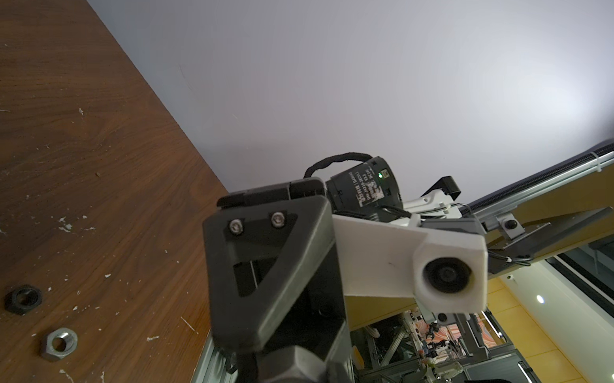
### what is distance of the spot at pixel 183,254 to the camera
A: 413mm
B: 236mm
A

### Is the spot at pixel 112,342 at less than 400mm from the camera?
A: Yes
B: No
A

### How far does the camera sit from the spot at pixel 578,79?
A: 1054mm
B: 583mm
B

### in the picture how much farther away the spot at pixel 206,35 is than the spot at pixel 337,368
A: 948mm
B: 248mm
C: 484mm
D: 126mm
C

